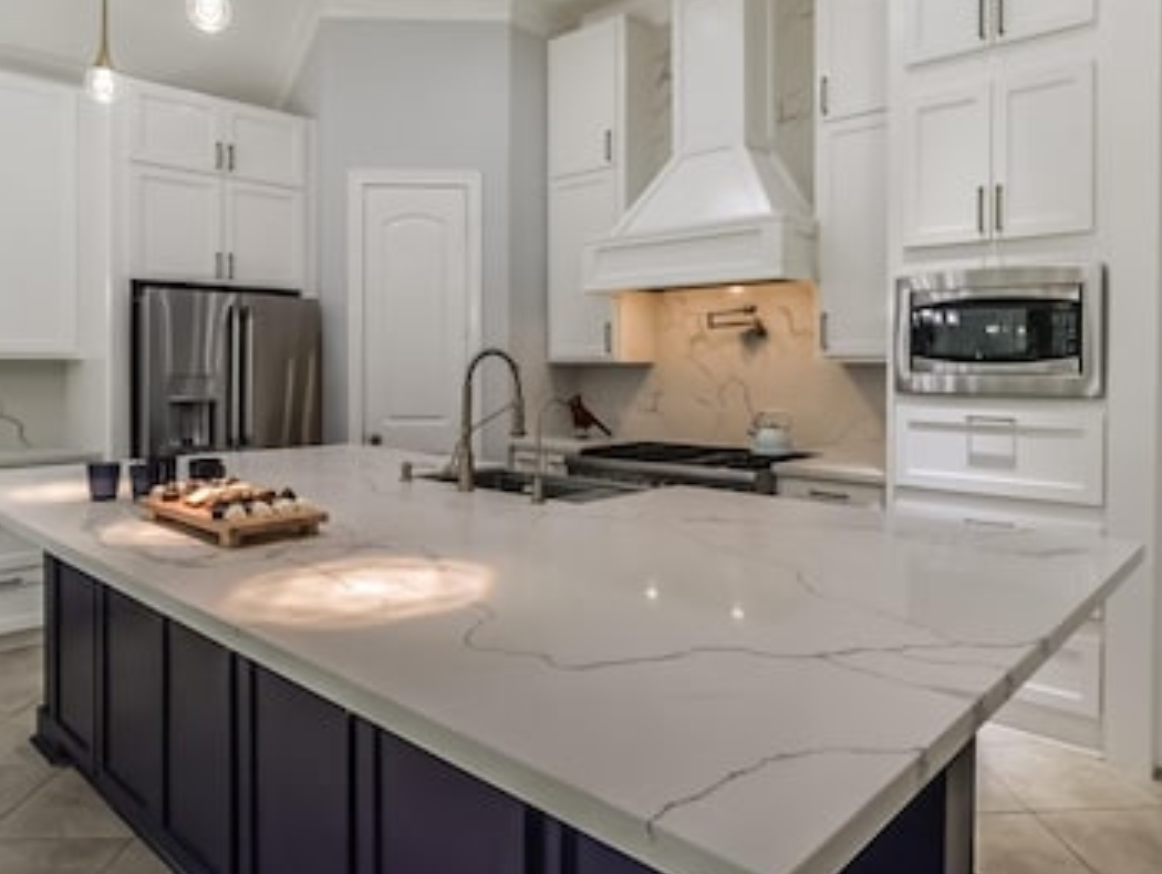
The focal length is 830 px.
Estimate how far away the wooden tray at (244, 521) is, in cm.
162.7
